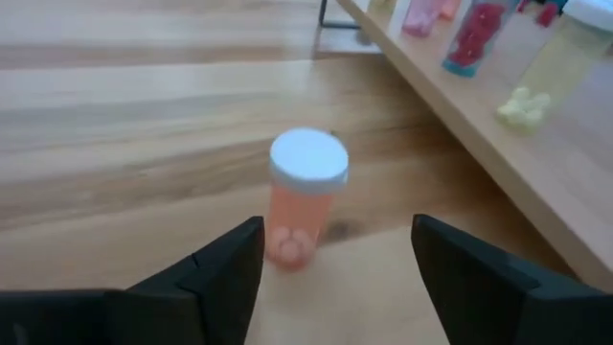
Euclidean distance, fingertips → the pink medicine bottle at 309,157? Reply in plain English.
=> Straight-line range from the fingertips to the pink medicine bottle at 309,157: 0.028 m.
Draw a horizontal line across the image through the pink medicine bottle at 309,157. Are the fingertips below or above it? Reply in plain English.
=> In the image, the fingertips are below the pink medicine bottle at 309,157.
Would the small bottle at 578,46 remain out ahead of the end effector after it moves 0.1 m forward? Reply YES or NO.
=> NO
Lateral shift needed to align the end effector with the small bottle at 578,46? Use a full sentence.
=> The left-right offset of the small bottle at 578,46 with respect to the end effector is 0.106 m right.
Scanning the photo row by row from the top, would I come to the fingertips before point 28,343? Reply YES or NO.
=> YES.
